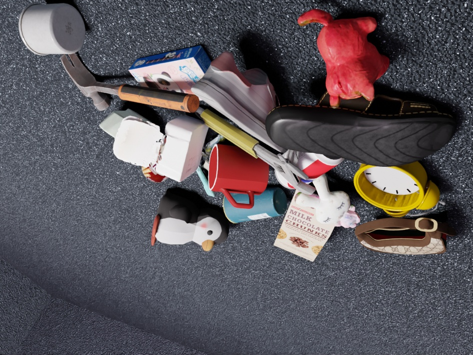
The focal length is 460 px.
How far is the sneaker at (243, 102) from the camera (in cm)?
72.1
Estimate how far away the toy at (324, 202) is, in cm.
84.2
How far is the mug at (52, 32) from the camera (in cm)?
78.1
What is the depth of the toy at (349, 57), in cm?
57.6
